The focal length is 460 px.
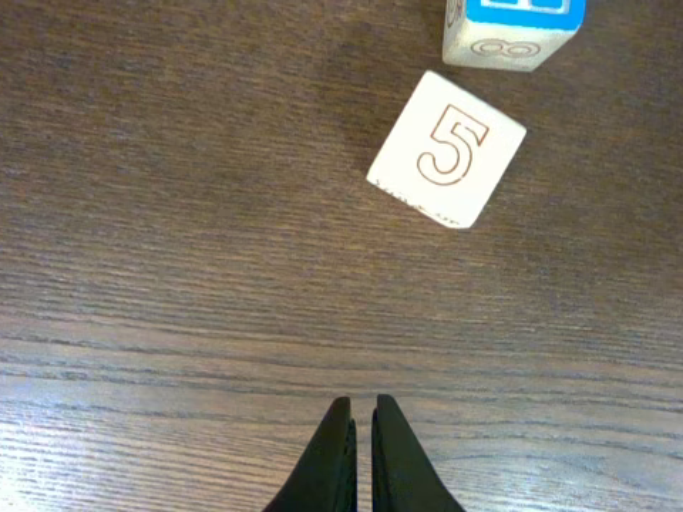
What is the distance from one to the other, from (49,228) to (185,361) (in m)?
0.061

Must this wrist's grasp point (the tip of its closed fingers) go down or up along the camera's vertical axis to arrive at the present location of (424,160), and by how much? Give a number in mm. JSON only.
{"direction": "up", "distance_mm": 58}

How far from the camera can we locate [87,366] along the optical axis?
15.3cm

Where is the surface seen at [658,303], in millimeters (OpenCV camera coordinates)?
(106, 16, 147)

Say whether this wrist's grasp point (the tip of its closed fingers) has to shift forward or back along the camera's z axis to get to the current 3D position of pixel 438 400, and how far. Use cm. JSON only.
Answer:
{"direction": "forward", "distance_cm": 5.6}

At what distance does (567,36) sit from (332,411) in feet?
0.359

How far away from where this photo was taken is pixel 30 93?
0.149 m

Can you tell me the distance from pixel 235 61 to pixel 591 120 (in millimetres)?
115

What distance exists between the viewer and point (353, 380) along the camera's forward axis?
0.151m

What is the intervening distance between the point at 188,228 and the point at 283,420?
7.0 cm

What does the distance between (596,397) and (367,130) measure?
0.117 meters

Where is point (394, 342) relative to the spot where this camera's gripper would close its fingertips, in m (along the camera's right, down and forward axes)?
(0.013, -0.006, 0.055)

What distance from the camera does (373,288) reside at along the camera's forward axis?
5.89 inches

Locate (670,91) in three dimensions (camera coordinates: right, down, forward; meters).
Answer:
(0.108, -0.054, 0.144)

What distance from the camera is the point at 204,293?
0.495ft

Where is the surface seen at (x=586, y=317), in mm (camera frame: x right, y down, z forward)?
(81, 21, 148)

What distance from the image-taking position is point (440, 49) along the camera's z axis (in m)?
0.145

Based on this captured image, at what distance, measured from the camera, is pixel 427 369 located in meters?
0.150

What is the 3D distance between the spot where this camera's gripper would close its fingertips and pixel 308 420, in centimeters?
6.3

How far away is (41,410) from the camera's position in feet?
0.507

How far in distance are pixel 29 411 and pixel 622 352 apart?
0.644ft

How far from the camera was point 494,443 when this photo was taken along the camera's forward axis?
15.1cm
